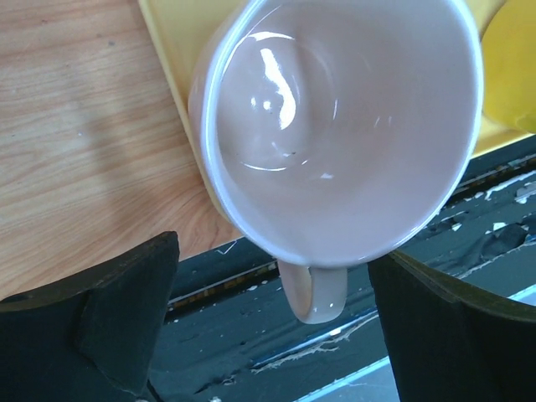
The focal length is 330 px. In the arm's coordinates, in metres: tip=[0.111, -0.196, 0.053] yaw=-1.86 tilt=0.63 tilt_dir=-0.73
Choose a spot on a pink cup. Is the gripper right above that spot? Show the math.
Pink cup: at (333, 109)
Going straight down, the gripper lands at: (271, 244)
Error right in the image ≈ 0.040 m
Error up in the image ≈ 0.059 m
Image right, in the arm's axes = (cos(yaw), sin(yaw)) = (cos(-1.86), sin(-1.86)) = (-0.285, -0.958)
Image up, in the arm's axes = (-sin(yaw), cos(yaw)) = (0.958, -0.285)
Move = error right · image right + error up · image up = 0.040 · (-0.285, -0.958) + 0.059 · (0.958, -0.285) = (0.045, -0.055) m
Goal = tip + move = (0.111, -0.196) + (0.045, -0.055) = (0.156, -0.251) m
Distance to move = √(0.045² + (-0.055)²) = 0.071 m
Lined up (within 0.02 m)? 0.071 ≥ 0.02, so no
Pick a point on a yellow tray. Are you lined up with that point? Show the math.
Yellow tray: at (181, 25)
Going straight down, the gripper lands at: (271, 244)
Error right in the image ≈ -0.033 m
Error up in the image ≈ 0.094 m
Image right, in the arm's axes = (cos(yaw), sin(yaw)) = (cos(-1.86), sin(-1.86)) = (-0.285, -0.958)
Image up, in the arm's axes = (-sin(yaw), cos(yaw)) = (0.958, -0.285)
Move = error right · image right + error up · image up = -0.033 · (-0.285, -0.958) + 0.094 · (0.958, -0.285) = (0.099, 0.005) m
Goal = tip + move = (0.111, -0.196) + (0.099, 0.005) = (0.210, -0.191) m
Distance to move = √(0.099² + 0.005²) = 0.099 m
Lined up (within 0.02 m)? 0.099 ≥ 0.02, so no
